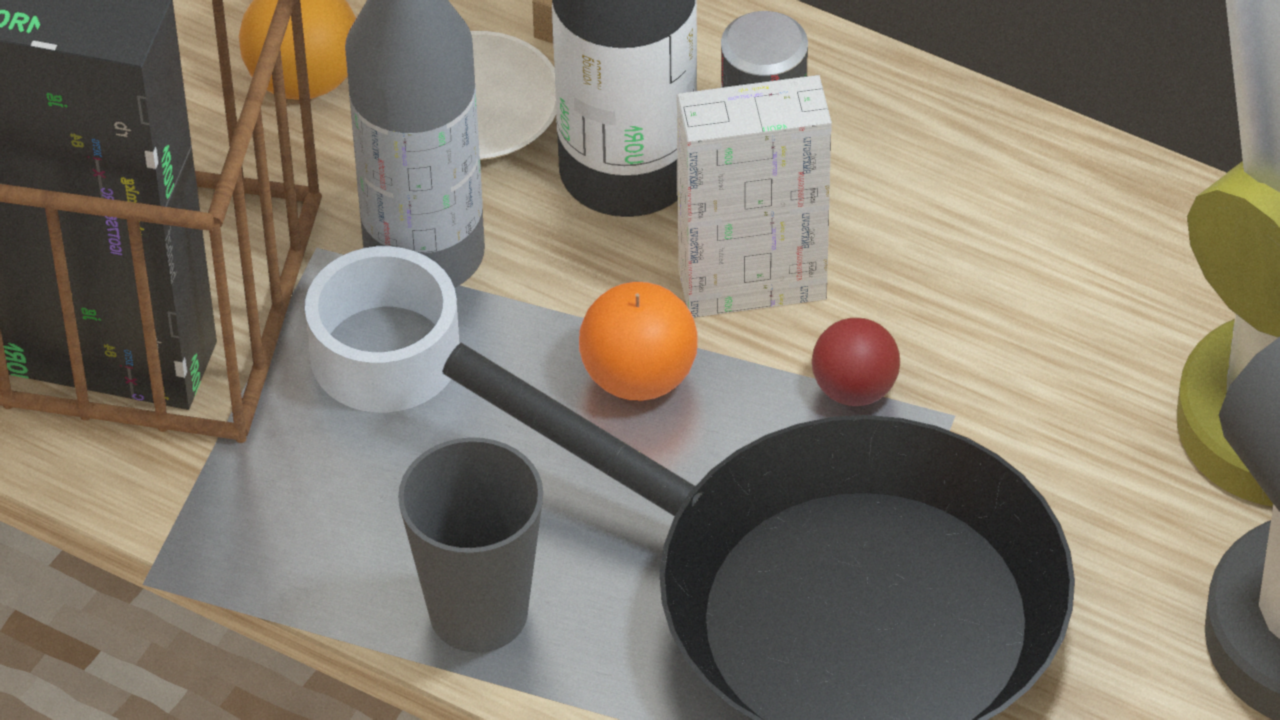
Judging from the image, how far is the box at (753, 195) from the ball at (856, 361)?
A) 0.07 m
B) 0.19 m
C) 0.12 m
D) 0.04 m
C
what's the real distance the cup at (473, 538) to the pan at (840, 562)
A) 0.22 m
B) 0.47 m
A
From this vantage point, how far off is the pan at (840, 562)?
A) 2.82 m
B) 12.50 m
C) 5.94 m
A
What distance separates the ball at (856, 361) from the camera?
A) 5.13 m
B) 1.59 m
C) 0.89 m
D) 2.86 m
D
